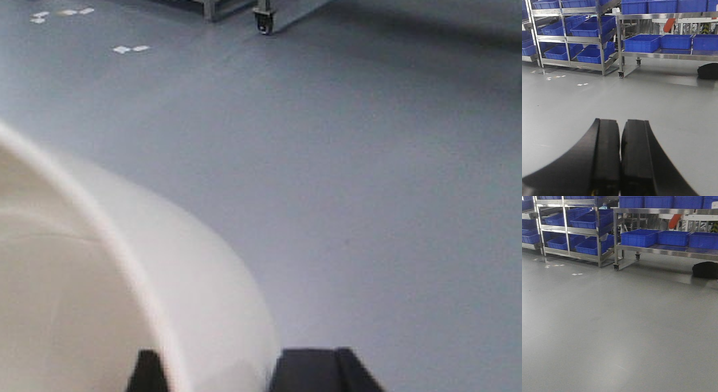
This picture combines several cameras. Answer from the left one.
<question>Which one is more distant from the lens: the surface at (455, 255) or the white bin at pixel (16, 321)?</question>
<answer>Comparing how far the surface at (455, 255) and the white bin at pixel (16, 321) are from the camera, the farther is the surface at (455, 255).</answer>
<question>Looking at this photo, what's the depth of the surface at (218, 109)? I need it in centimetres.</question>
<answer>The camera is separated from the surface at (218, 109) by 223.6 centimetres.</answer>
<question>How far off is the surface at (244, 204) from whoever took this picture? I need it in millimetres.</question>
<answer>In this image, the depth of the surface at (244, 204) is roughly 1795 millimetres.</answer>
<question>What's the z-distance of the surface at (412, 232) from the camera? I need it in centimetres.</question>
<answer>The surface at (412, 232) appears at a camera distance of 167.0 centimetres.</answer>
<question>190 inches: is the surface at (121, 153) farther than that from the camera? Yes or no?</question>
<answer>no</answer>
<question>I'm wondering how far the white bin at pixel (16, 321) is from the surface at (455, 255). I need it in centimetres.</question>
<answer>The direct distance between the surface at (455, 255) and the white bin at pixel (16, 321) works out to 152.2 centimetres.</answer>
